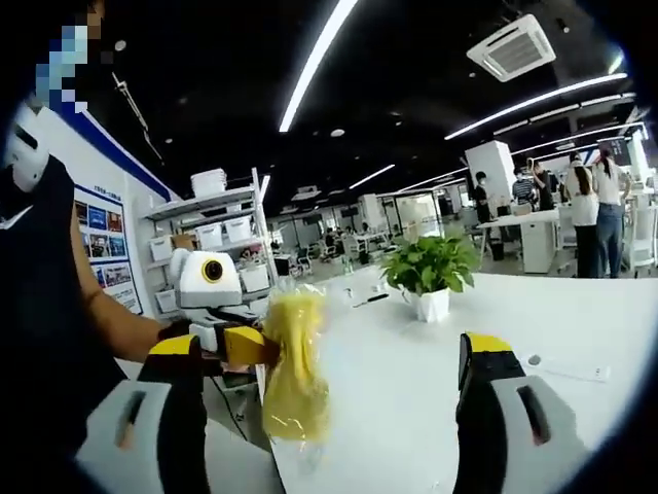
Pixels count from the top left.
<question>Is the spot at [506, 161] less than 700 cm from the camera? Reply YES or NO.</question>
<answer>YES</answer>
<question>Is the spot at [418, 326] less than 40 cm from the camera? Reply YES or NO.</question>
<answer>NO</answer>
<question>Is the spot at [363, 243] less than 450 cm from the camera? Reply YES or NO.</question>
<answer>NO</answer>
<question>Is the spot at [453, 359] less than 93 cm from the camera? Reply YES or NO.</question>
<answer>YES</answer>
<question>Is the spot at [410, 272] less than 100 cm from the camera? Reply YES or NO.</question>
<answer>YES</answer>
<question>Is the spot at [241, 328] less than 30 cm from the camera? Reply YES or NO.</question>
<answer>YES</answer>
<question>At what distance from the camera does the spot at [337, 81] appear? Answer in a sentence.</question>
<answer>Measured from the camera, the spot at [337, 81] is 204 cm away.</answer>
